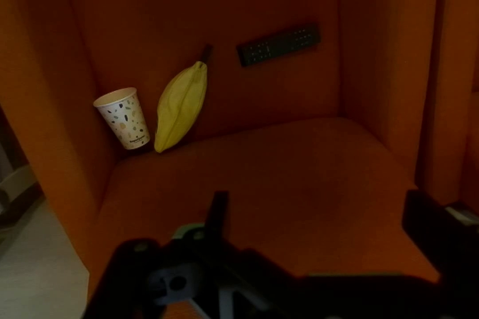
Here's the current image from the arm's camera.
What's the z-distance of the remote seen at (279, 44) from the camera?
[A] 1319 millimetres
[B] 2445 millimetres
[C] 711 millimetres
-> C
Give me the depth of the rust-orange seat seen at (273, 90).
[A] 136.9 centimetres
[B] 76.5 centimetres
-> B
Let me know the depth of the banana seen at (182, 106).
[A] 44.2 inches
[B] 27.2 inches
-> B
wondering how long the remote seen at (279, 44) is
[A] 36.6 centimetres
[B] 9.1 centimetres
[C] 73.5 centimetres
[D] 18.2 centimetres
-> D
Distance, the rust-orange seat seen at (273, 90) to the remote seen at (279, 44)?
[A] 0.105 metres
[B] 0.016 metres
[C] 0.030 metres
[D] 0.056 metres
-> A
